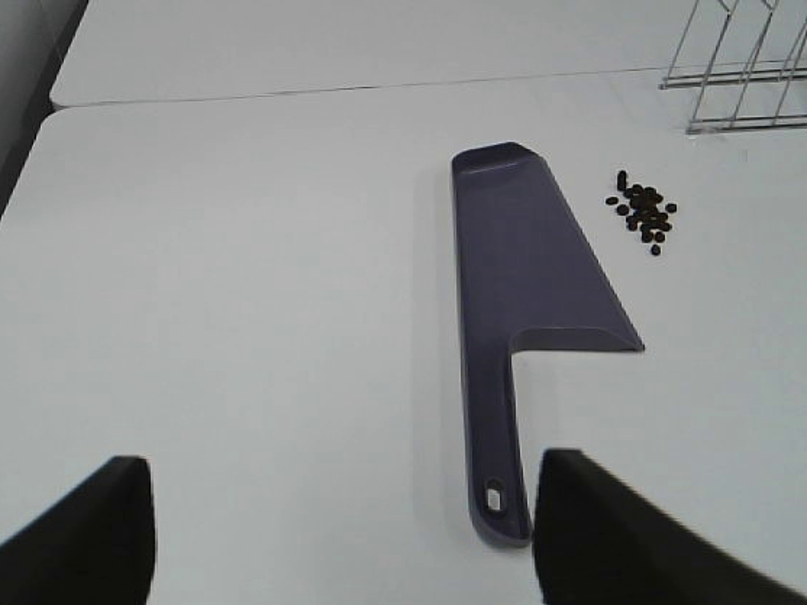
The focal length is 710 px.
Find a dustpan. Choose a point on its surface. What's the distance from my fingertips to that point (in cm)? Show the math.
Where the fingertips would meet: at (340, 503), depth ≈ 12.1 cm
Dustpan: at (517, 277), depth ≈ 47.0 cm
Ahead = object depth - fingertip depth = 47.0 - 12.1 = 34.9 cm
Right of the fingertips ≈ 11.6 cm
Down from the fingertips ≈ -5.7 cm
Straight-line distance = sqrt(ahead^2 + right^2 + down^2) = sqrt(34.9^2 + 11.6^2 + (-5.7)^2) = 37.2 cm
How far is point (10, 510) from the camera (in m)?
0.393
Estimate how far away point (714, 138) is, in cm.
56.0
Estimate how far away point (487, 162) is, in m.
0.541
